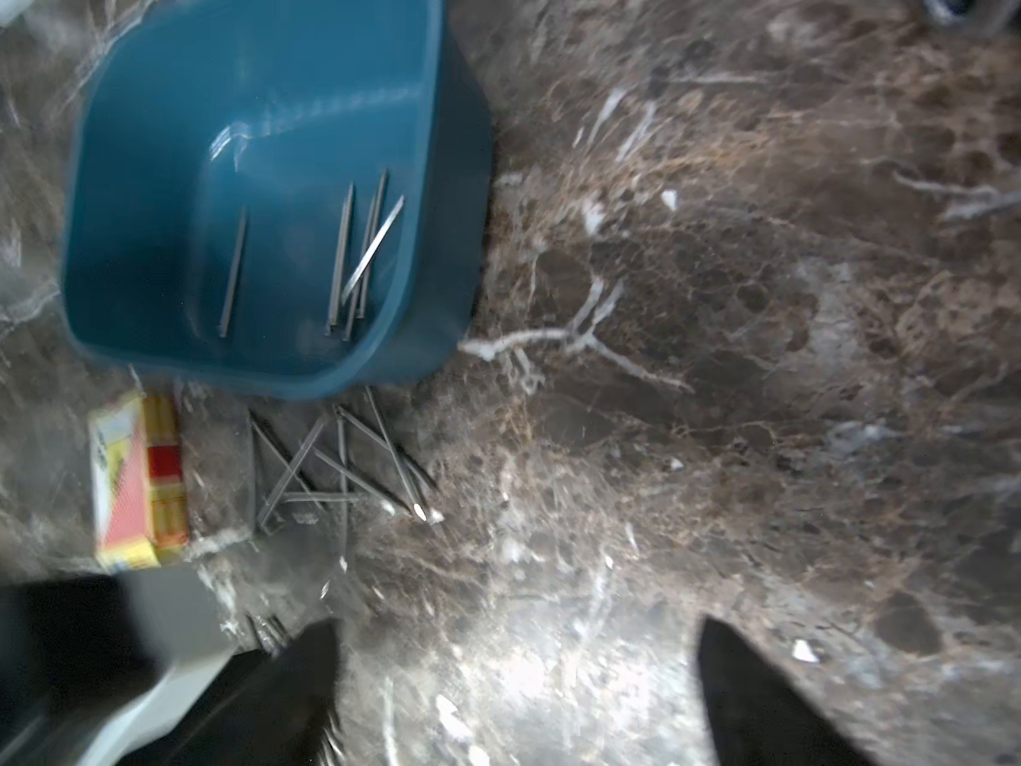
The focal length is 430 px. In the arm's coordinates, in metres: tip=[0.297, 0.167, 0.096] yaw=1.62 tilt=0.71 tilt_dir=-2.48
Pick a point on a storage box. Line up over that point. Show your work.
Storage box: at (435, 318)
Going straight down, the gripper lands at: (610, 551)
Offset right in the picture ≈ -0.057 m
Offset up in the picture ≈ 0.084 m
Picture right, in the arm's axes = (cos(yaw), sin(yaw)) = (cos(1.62), sin(1.62)) = (-0.049, 0.999)
Picture up, in the arm's axes = (-sin(yaw), cos(yaw)) = (-0.999, -0.049)
Move = offset right × picture right + offset up × picture up = -0.057 × (-0.049, 0.999) + 0.084 × (-0.999, -0.049) = (-0.081, -0.061) m
Target = tip + move = (0.297, 0.167) + (-0.081, -0.061) = (0.216, 0.106) m
Distance to move = √((-0.081)² + (-0.061)²) = 0.101 m
Lined up to begin with (within 0.02 m)? 0.101 ≥ 0.02, so no
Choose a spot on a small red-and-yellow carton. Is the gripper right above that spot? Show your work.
Small red-and-yellow carton: at (131, 477)
Going straight down, the gripper lands at: (610, 551)
Offset right in the picture ≈ -0.308 m
Offset up in the picture ≈ 0.016 m
Picture right, in the arm's axes = (cos(yaw), sin(yaw)) = (cos(1.62), sin(1.62)) = (-0.049, 0.999)
Picture up, in the arm's axes = (-sin(yaw), cos(yaw)) = (-0.999, -0.049)
Move = offset right × picture right + offset up × picture up = -0.308 × (-0.049, 0.999) + 0.016 × (-0.999, -0.049) = (-0.001, -0.308) m
Target = tip + move = (0.297, 0.167) + (-0.001, -0.308) = (0.296, -0.141) m
Distance to move = √((-0.001)² + (-0.308)²) = 0.308 m
Lined up (within 0.02 m)? 0.308 ≥ 0.02, so no
